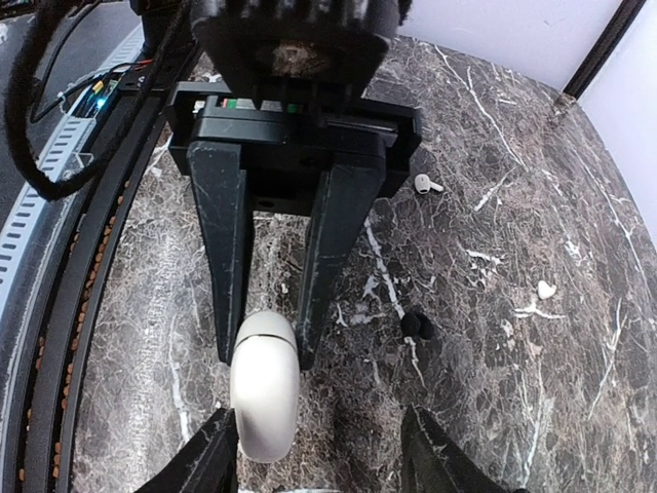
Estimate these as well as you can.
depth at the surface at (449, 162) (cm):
35.9
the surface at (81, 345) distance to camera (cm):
20.6
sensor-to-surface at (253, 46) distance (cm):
5.7
